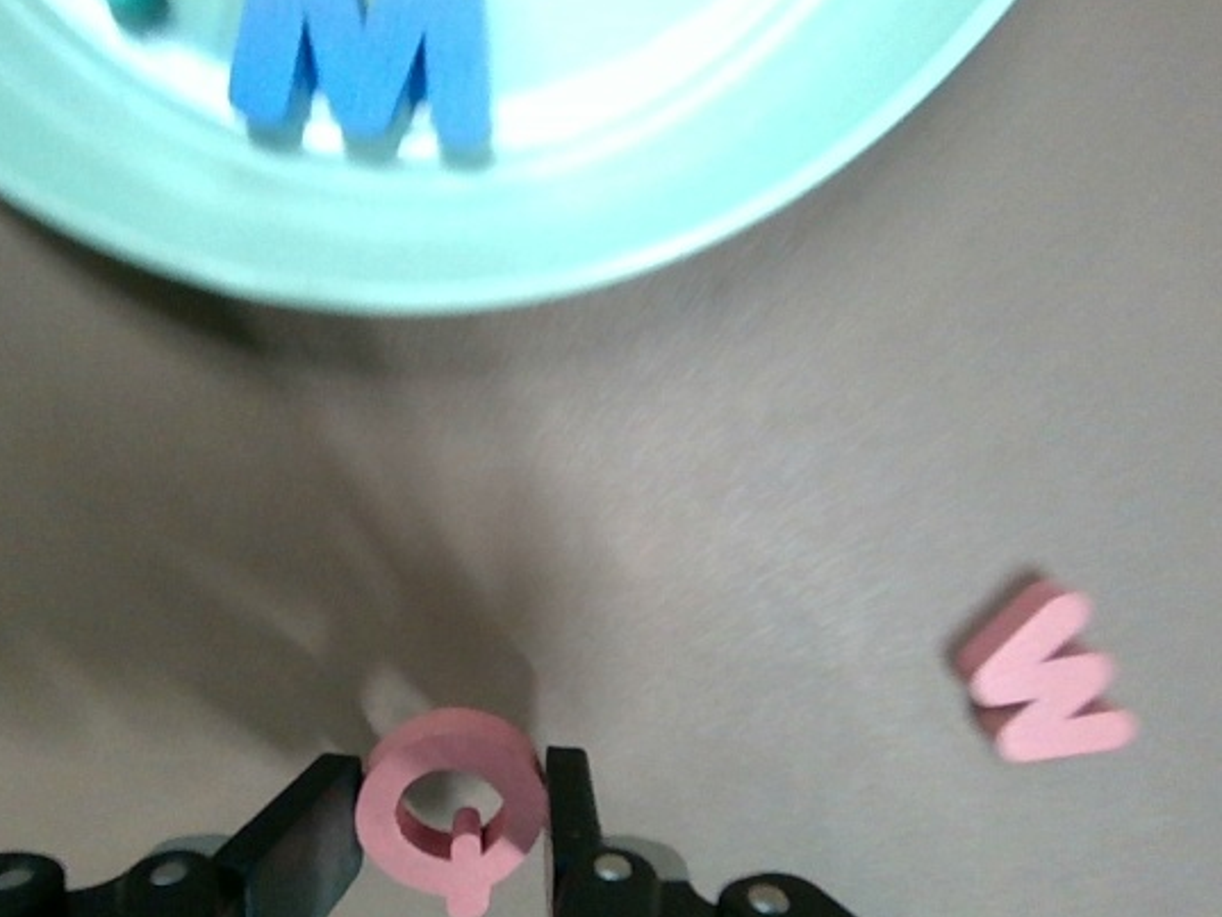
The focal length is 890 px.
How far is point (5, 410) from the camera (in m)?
0.150
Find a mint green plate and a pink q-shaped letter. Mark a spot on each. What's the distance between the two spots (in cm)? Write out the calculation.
Mint green plate: pixel (688, 80), depth ≈ 13.6 cm
Pink q-shaped letter: pixel (456, 865), depth ≈ 14.8 cm
Difference across the image ≈ 13.2 cm
Depth difference = 14.8 - 13.6 = 1.2 cm
Distance = √(difference across the image² + depth difference²) = √(13.2² + 1.2²) = 13.3 cm
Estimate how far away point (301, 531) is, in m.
0.157
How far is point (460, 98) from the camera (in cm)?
13.0
